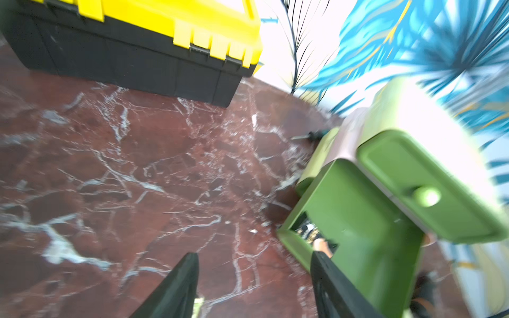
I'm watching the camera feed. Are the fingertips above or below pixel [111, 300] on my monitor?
The fingertips appear above pixel [111, 300] in the 2D image.
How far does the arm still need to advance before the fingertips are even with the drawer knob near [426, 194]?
Still 12.4 centimeters.
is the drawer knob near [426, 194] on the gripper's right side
Yes
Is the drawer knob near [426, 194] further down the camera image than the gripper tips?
No.
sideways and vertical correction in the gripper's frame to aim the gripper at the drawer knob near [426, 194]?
Go 22.5 centimeters right and 5.6 centimeters down.
